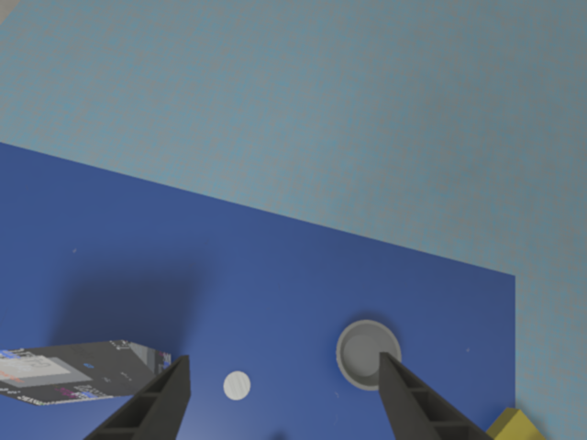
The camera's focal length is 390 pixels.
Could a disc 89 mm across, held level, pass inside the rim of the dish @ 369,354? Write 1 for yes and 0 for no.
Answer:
0
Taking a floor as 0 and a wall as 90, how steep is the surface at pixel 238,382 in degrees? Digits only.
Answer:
0
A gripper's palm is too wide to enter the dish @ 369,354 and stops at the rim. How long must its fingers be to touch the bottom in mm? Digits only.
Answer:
19
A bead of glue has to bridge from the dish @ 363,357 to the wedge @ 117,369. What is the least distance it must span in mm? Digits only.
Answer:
142
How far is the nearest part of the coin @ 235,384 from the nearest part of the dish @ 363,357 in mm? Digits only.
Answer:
78
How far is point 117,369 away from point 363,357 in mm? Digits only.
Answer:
209
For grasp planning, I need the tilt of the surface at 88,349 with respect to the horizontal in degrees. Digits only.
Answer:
79
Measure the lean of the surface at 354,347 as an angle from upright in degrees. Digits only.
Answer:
90
